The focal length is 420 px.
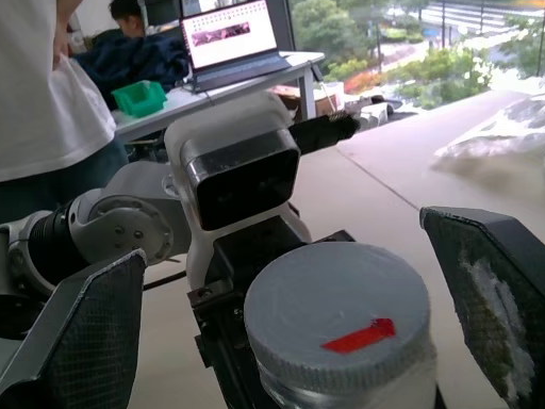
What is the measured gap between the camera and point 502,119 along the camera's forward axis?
563mm

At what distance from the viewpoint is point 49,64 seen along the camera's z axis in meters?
0.899

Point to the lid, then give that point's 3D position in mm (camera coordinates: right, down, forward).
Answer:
[336, 300], at (14, 21, 90)

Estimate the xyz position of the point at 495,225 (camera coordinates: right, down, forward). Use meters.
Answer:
(0.041, 0.004, 0.078)

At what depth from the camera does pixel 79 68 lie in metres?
0.982

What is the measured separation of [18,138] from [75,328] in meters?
0.992

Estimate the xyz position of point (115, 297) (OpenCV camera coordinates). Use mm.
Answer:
(-32, 19, 82)

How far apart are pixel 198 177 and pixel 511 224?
0.310 feet

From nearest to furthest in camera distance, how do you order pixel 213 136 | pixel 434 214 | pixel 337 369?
1. pixel 337 369
2. pixel 434 214
3. pixel 213 136

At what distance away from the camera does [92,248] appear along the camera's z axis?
0.837 feet

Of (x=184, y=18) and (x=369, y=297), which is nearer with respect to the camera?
(x=369, y=297)

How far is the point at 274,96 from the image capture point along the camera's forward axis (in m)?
0.157

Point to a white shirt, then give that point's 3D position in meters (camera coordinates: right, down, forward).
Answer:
(7, 65), at (-0.562, -0.297, 0.858)

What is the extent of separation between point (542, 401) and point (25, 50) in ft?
3.431

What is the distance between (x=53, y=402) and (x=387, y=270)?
75 mm

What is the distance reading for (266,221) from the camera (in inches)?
6.84

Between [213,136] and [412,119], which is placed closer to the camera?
[213,136]

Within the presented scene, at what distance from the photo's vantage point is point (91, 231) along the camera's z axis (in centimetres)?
25.0

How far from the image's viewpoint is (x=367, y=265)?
103mm

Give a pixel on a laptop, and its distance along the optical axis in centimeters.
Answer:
[231,38], 152.4 centimeters
